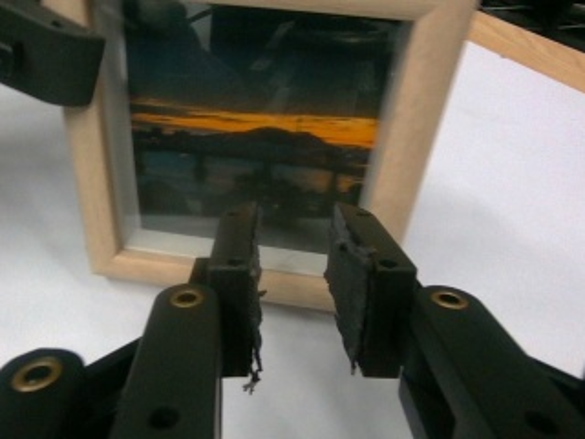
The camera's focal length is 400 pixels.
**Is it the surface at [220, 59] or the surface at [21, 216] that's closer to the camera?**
surface at [220, 59]

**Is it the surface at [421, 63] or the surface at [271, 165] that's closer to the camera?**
surface at [421, 63]

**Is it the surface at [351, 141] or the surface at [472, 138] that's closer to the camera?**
surface at [351, 141]

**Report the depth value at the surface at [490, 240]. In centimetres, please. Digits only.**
19.9

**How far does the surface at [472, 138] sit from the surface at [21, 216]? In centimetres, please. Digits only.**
24.9

